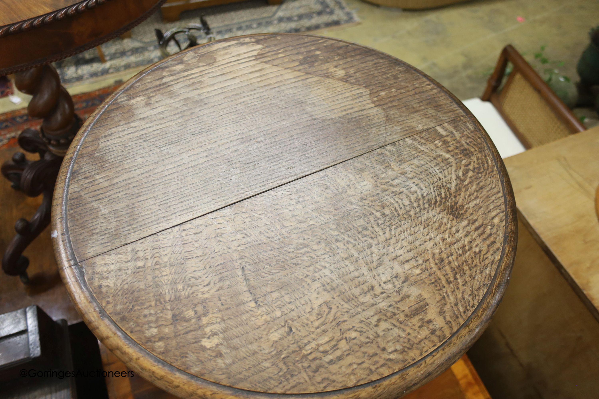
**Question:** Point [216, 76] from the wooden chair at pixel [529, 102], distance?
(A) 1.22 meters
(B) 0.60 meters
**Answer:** A

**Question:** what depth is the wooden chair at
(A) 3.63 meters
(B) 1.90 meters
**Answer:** B

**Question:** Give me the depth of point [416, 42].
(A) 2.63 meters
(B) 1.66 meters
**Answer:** A

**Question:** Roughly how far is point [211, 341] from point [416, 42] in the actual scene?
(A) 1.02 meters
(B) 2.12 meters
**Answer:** B

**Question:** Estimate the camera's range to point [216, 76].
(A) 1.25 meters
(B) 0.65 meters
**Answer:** A

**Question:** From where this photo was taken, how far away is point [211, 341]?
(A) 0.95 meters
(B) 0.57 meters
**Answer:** A

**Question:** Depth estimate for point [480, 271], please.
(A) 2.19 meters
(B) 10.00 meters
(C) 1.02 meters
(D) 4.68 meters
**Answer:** C

